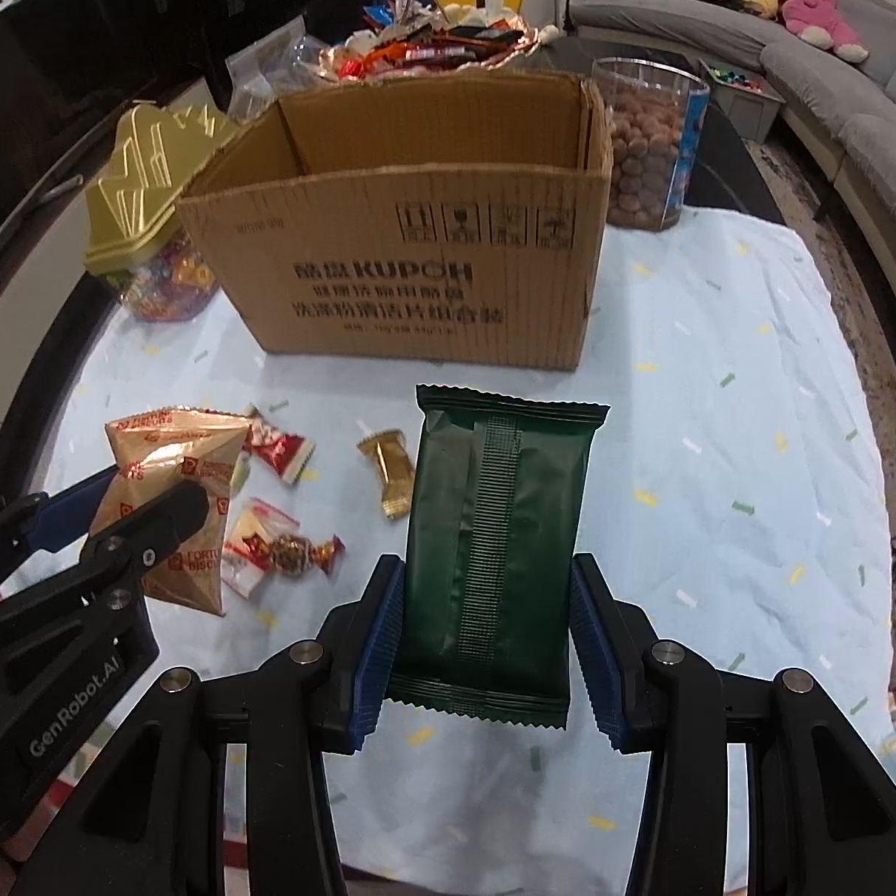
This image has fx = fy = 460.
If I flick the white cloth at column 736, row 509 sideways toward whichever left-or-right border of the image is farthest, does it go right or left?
left
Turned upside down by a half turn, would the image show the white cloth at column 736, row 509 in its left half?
yes
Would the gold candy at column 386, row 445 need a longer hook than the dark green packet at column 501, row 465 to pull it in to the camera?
yes
